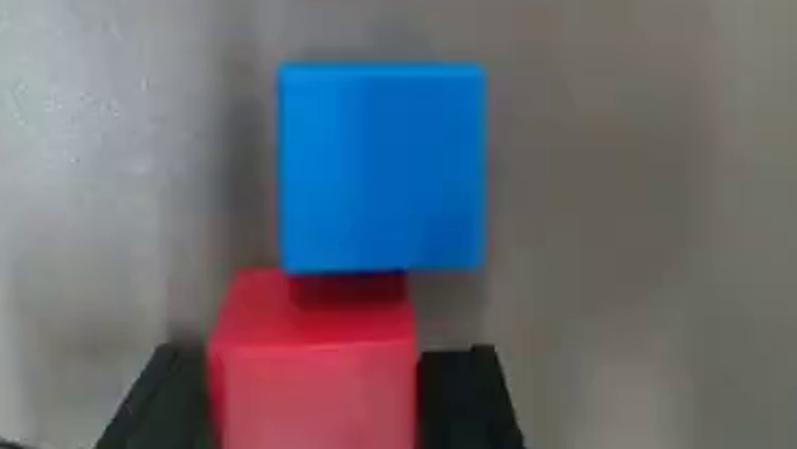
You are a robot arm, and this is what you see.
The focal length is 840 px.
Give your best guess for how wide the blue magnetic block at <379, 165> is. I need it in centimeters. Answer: 3.5cm
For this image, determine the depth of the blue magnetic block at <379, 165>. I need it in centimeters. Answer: 13.9cm
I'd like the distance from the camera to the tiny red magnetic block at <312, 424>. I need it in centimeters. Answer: 13.2cm
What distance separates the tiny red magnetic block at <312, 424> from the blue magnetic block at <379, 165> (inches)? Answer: 1.7in
